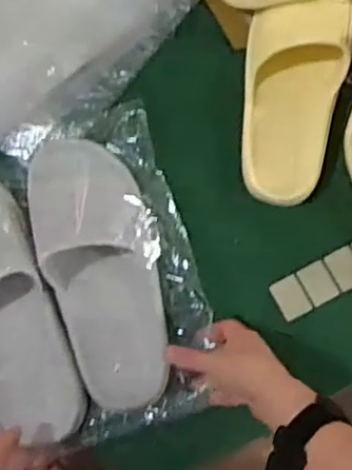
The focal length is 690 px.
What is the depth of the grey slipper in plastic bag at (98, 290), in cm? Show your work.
Edges: (59, 139), (148, 404)
Physical size ≈ 26.9 cm
Size in the image = sqrt((148 - 59)^2 + (404 - 139)^2) = 280 px
Depth = focal length * physical size / size in the image = 690 * 26.9 / 280 = 66.3 cm
